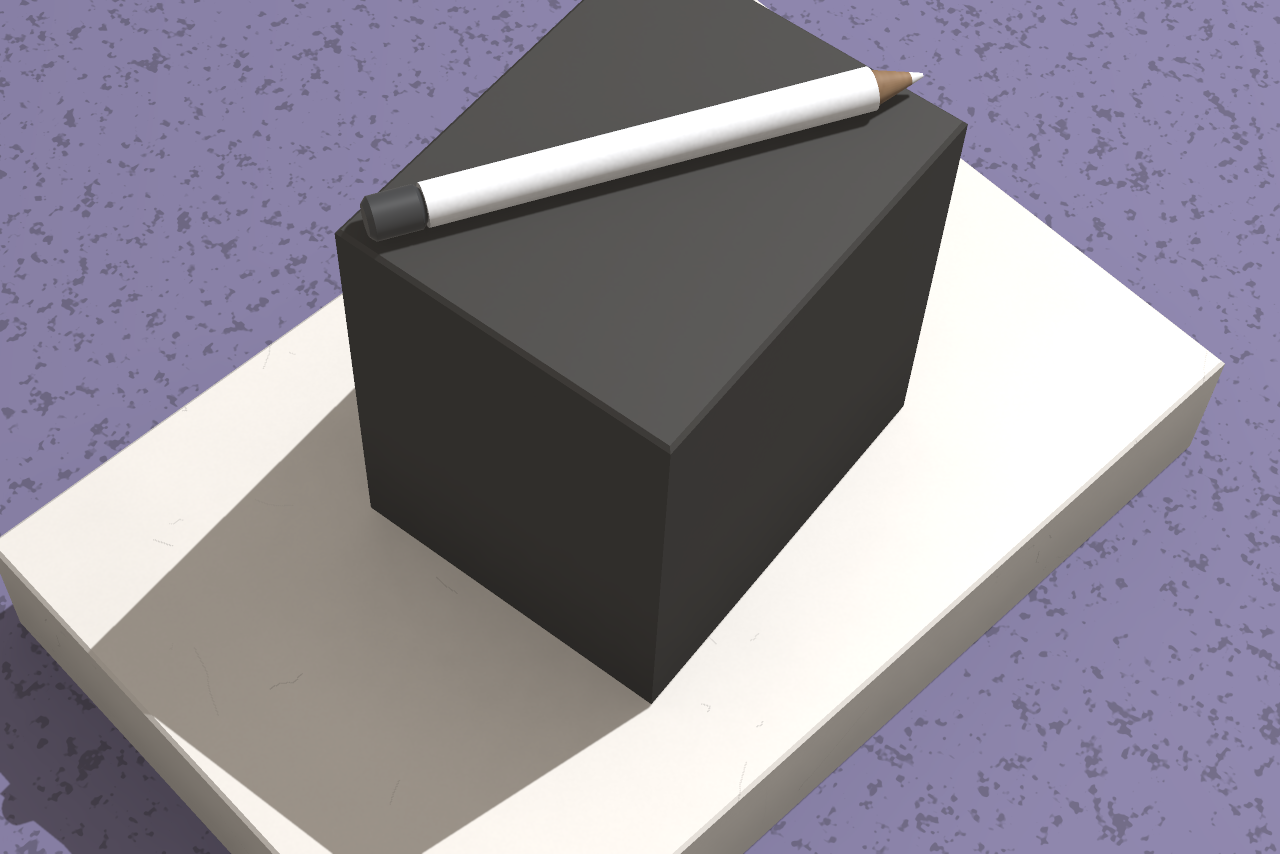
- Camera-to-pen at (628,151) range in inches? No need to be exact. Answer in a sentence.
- The pen at (628,151) sits about 15 inches away.
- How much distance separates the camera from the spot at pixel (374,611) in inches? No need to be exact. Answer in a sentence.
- It's about 18 inches away.
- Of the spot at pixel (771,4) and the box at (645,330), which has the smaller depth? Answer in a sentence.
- The nearer one is the box at (645,330).
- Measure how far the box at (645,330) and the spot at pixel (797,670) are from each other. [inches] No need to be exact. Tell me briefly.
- Around 4 inches, point to point.
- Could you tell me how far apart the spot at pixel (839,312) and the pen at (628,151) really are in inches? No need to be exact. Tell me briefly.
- roughly 2 inches
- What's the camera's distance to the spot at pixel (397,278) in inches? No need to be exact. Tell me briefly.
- 15 inches from the camera.
